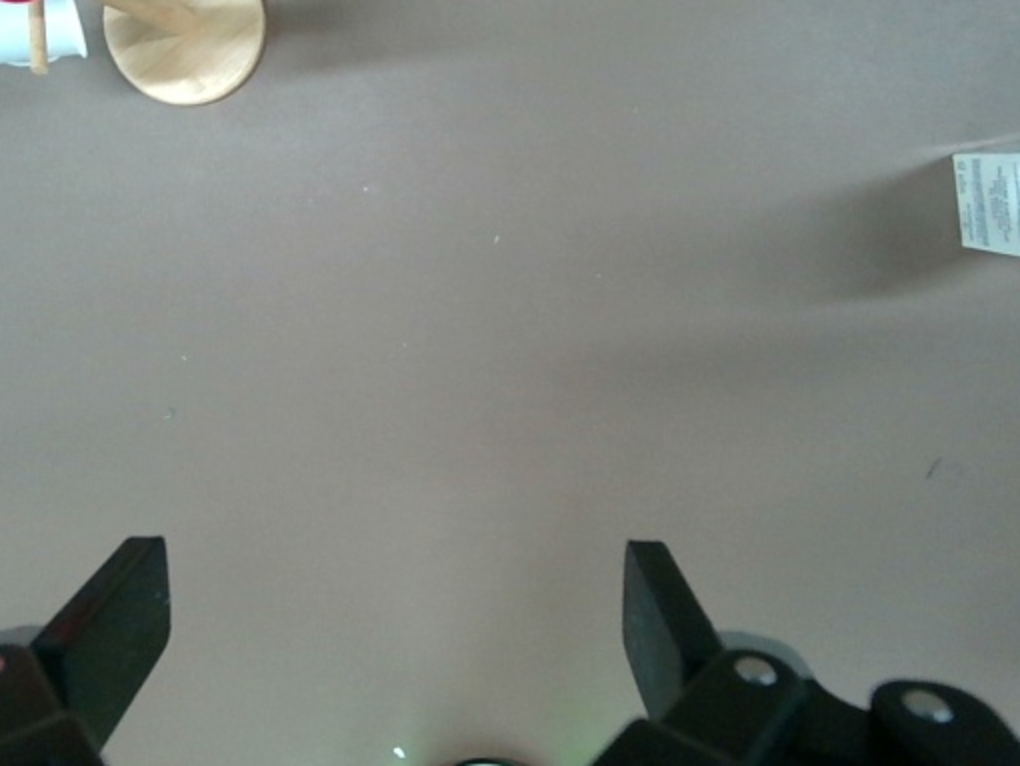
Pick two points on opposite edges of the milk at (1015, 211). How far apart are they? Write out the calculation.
Real size ≈ 7.1 cm
Endpoints: (1015, 153), (1015, 257)
Apparent size = 257 - 153 = 104 px
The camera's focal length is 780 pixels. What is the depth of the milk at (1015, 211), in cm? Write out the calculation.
Distance = focal length × real size / apparent size = 780 × 7.1 / 104 = 53.2 cm
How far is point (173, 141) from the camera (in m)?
0.615
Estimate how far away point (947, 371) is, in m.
0.602
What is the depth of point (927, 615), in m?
0.636
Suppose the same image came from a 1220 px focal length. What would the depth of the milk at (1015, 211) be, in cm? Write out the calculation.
Distance = focal length × real size / apparent size = 1220 × 7.1 / 104 = 83.3 cm
